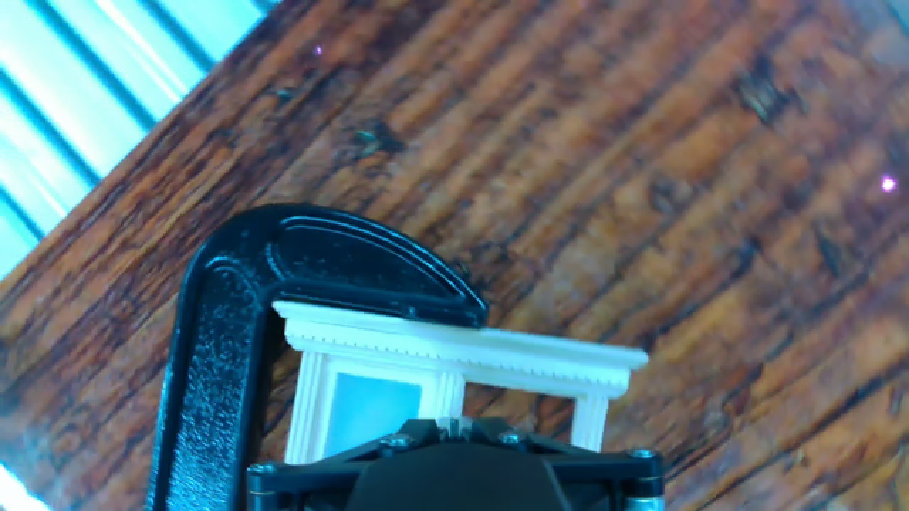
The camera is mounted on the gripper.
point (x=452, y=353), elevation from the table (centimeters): 2.1
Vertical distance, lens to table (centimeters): 29.9
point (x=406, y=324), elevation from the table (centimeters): 2.4
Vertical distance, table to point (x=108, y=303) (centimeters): 0.0
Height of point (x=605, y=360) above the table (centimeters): 2.1
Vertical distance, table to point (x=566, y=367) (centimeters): 2.0
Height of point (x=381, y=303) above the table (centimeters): 2.2
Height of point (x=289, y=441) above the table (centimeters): 1.6
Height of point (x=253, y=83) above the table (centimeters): 0.0
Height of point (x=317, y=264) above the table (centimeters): 1.7
